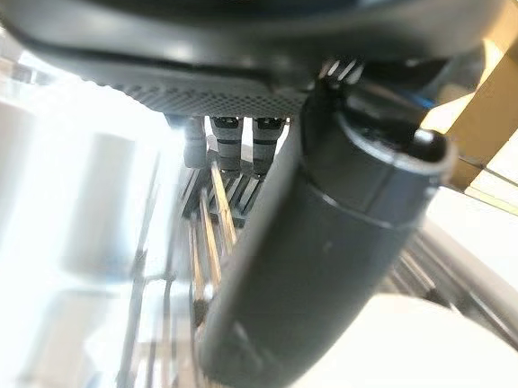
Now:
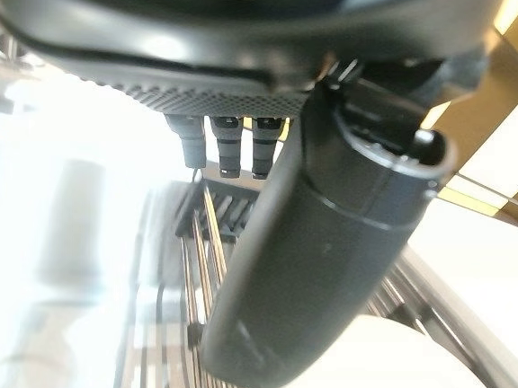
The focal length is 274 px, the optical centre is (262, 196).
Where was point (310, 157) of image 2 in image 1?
on the gripper
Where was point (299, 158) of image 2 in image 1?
on the gripper
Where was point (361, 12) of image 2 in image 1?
on the gripper
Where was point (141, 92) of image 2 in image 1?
on the gripper
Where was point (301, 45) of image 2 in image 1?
on the gripper
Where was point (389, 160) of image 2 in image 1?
on the gripper
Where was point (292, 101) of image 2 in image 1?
on the gripper
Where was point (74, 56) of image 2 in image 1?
on the gripper
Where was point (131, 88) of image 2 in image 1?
on the gripper
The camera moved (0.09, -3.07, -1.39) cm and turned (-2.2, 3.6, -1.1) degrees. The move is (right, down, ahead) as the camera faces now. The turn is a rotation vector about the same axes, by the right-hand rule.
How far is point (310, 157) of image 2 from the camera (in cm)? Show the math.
In image 1: it moves with the camera, so can't triangulate
Estimated depth: about 5.2 cm
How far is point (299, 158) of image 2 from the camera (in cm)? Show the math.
In image 1: it moves with the camera, so can't triangulate
Estimated depth: about 5.4 cm
